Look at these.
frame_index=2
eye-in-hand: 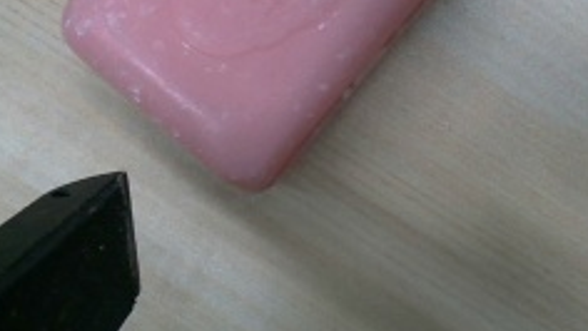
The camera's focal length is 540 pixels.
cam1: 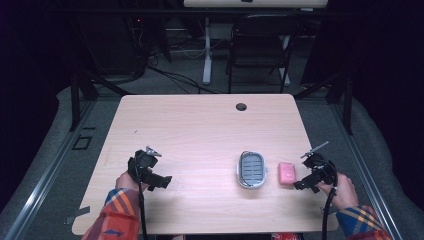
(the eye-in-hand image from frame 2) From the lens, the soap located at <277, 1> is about 10 centimeters away.
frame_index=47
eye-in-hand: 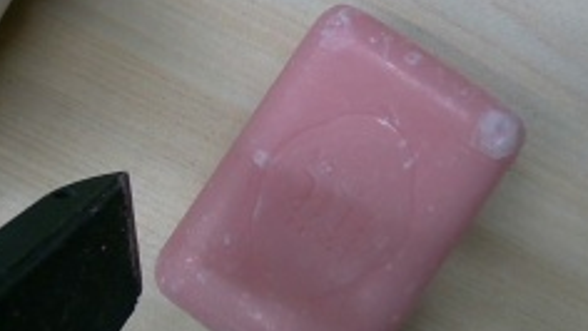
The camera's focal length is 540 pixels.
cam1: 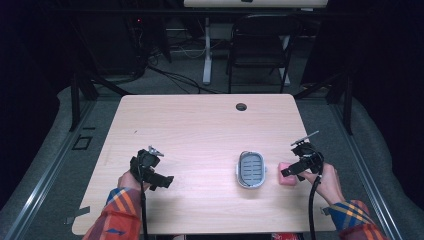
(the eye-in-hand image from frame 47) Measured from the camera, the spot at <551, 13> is 14 centimeters away.
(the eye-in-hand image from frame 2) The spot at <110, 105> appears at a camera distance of 14 centimeters.
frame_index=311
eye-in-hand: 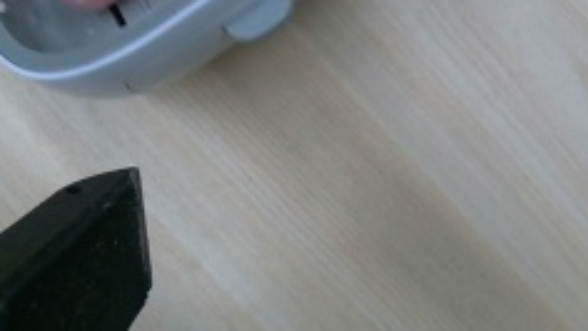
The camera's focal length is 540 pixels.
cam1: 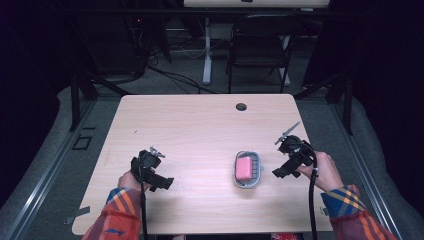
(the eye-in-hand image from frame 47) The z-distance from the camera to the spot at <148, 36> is 15 centimeters.
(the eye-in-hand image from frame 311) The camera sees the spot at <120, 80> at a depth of 15 centimeters.
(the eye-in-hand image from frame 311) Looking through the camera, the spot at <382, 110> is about 20 centimeters away.
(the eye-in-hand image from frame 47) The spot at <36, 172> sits 16 centimeters from the camera.
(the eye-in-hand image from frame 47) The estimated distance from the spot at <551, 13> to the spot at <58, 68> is 14 centimeters.
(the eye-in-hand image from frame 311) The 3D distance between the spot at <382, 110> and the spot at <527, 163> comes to 6 centimeters.
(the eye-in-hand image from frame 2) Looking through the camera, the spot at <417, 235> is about 13 centimeters away.
